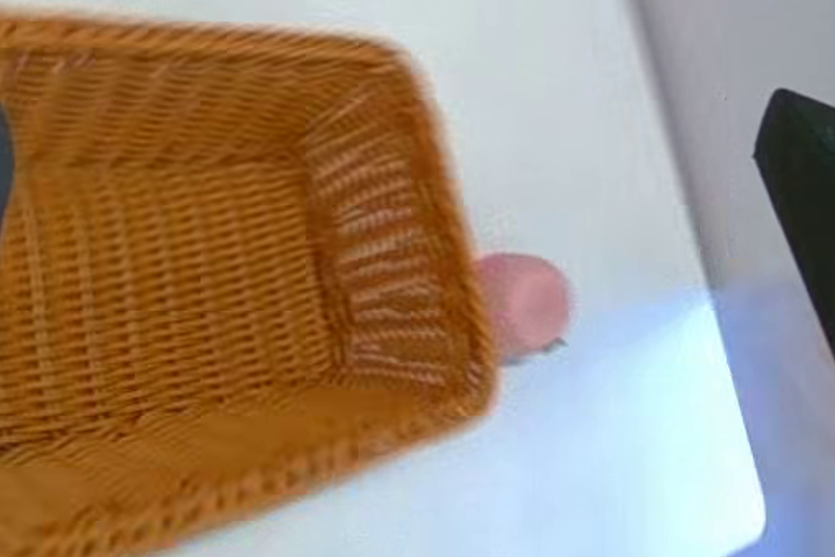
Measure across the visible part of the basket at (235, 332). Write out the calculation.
Real size ≈ 19.3 cm
Opposite edges: (134, 24), (229, 519)
Size in pixels = √((229 − 134)² + (519 − 24)²) = 504 px
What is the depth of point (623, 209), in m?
0.835
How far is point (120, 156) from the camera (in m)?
0.492
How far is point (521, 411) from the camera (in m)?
0.675
